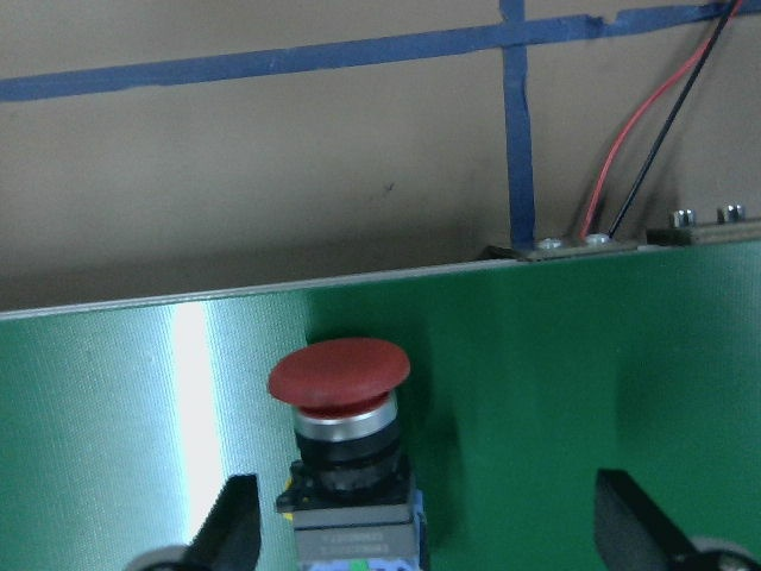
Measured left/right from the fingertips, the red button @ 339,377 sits 2.4 cm to the left.
